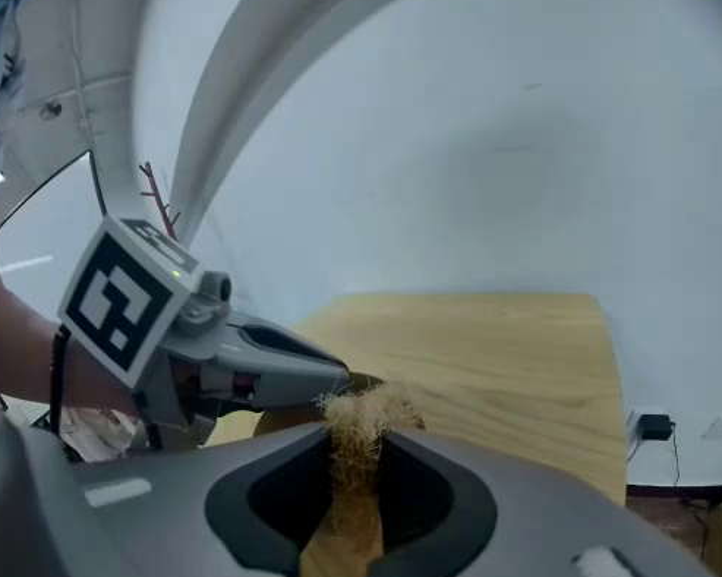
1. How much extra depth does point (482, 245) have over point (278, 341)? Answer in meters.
Looks like 0.181 m.
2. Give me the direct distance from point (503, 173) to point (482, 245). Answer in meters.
It comes to 0.121 m.
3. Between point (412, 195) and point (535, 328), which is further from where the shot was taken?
Point (412, 195), I'd say.
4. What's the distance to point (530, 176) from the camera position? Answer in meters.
The depth is 0.266 m.
